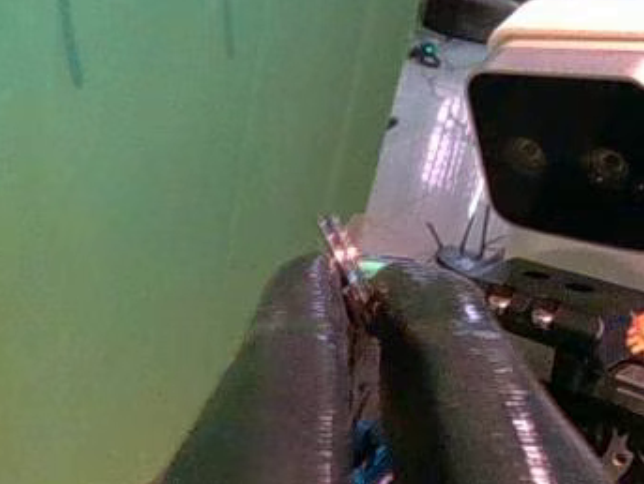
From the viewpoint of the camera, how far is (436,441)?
0.066 metres

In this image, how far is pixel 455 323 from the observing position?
0.078 metres

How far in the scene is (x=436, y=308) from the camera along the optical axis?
0.081m

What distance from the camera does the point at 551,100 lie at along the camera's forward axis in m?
0.128

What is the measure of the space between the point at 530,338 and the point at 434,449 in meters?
0.058

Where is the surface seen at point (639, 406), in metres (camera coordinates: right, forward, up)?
(0.046, 0.112, -0.024)

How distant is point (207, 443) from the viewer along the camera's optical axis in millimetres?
64

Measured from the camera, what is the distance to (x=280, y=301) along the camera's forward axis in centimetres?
8.3

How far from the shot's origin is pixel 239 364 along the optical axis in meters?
0.073

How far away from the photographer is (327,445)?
6.2 cm

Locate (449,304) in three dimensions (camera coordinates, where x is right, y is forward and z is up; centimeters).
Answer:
(1.3, 8.2, -0.7)

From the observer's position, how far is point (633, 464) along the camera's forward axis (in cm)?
11.6

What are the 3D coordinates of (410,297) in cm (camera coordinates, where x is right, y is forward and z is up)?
(1.0, 8.5, -0.6)
